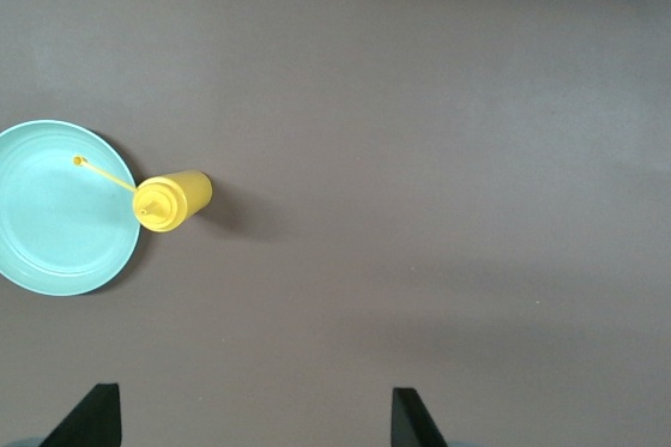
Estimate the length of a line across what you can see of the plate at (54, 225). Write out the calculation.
True size: about 19.9 cm
Edges: (42, 120), (61, 295)
Size in the image = sqrt((61 - 42)^2 + (295 - 120)^2) = 176 px
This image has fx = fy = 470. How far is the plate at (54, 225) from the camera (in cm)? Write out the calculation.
Depth = focal length * true size / size in the image = 470 * 19.9 / 176 = 53.1 cm
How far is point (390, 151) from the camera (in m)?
0.52
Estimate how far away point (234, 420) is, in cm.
58.0
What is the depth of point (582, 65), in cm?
50.6
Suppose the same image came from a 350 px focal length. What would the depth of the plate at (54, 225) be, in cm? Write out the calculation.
Depth = focal length * true size / size in the image = 350 * 19.9 / 176 = 39.6 cm
